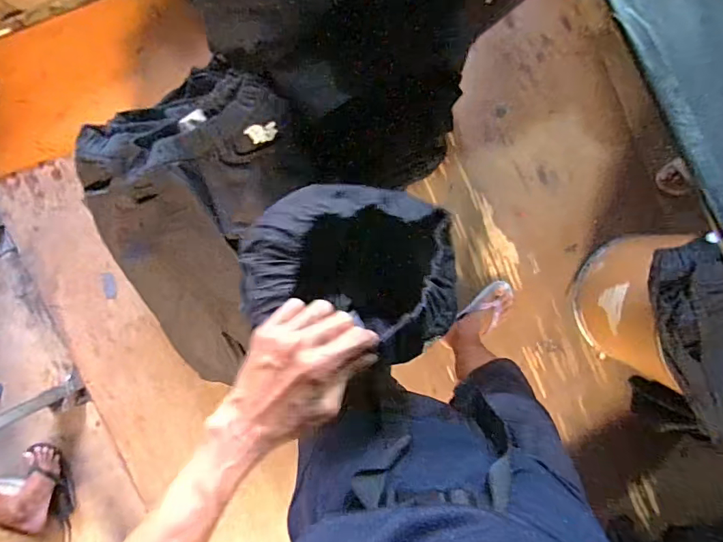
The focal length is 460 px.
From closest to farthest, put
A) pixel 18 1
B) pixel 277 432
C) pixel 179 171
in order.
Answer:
pixel 277 432 < pixel 179 171 < pixel 18 1

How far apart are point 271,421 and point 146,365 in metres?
1.267

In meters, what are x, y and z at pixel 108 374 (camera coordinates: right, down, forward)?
(-0.815, 0.334, 1.455)

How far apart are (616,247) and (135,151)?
115.7cm

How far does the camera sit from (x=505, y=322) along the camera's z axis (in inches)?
52.78

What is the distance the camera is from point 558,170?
4.366ft

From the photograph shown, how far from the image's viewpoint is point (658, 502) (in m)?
1.340

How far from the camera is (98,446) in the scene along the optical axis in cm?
147.0

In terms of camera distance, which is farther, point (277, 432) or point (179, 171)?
point (179, 171)

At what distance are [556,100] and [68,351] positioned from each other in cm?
171.0

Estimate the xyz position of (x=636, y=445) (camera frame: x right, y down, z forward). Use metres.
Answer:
(0.824, 0.523, 1.383)

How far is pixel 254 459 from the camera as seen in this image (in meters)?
0.364

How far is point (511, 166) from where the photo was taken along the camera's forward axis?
1.332 metres

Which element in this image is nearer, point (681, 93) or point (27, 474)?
point (681, 93)

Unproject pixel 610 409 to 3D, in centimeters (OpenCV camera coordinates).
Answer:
(75.0, 41.7, 138.8)

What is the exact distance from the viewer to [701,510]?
3.932ft

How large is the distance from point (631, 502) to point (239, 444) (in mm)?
1502

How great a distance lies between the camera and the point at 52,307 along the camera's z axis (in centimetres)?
140.9

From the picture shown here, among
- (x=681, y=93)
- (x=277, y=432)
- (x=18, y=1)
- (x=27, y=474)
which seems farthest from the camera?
(x=27, y=474)

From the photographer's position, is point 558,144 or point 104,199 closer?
point 104,199

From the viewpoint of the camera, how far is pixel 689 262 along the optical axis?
85.7 cm

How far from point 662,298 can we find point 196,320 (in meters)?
0.960

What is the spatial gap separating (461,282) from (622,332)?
1.407ft
